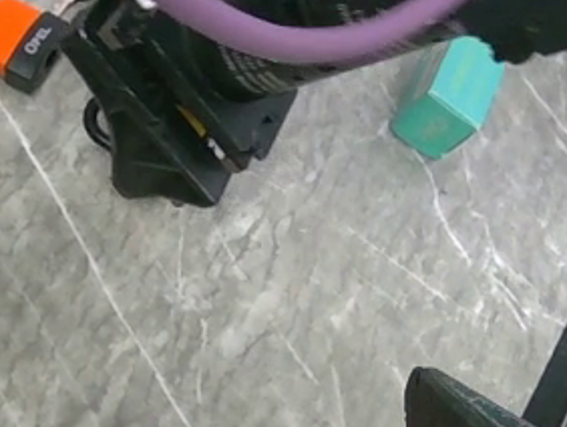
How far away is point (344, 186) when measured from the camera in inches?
19.66

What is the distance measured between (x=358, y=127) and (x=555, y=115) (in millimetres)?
166

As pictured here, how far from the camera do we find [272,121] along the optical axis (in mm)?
364

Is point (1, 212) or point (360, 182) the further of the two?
point (360, 182)

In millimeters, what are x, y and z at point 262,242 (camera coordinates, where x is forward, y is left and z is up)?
(462, 13, -18)

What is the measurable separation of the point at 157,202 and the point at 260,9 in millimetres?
172

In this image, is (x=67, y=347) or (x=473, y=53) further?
(x=473, y=53)

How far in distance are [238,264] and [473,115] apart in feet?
0.564

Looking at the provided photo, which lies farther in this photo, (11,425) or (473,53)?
(473,53)

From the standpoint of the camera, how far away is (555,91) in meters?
0.605

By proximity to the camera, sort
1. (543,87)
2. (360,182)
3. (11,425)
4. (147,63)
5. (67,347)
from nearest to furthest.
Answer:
(147,63) → (11,425) → (67,347) → (360,182) → (543,87)

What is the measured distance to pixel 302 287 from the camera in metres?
0.462

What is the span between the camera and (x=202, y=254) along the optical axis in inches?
17.49

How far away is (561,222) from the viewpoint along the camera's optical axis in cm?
56.0

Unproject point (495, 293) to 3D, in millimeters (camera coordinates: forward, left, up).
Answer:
(515, -135, -52)

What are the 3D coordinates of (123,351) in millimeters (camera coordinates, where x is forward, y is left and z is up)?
(406, 84, -73)

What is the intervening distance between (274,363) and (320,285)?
0.058 meters

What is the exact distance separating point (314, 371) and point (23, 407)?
16.2 centimetres

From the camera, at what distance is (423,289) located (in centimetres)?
49.5

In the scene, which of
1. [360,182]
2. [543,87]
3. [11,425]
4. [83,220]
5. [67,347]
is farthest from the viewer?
[543,87]

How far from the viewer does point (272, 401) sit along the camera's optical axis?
428 millimetres

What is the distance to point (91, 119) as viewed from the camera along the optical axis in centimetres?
44.1

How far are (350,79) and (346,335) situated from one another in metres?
0.173
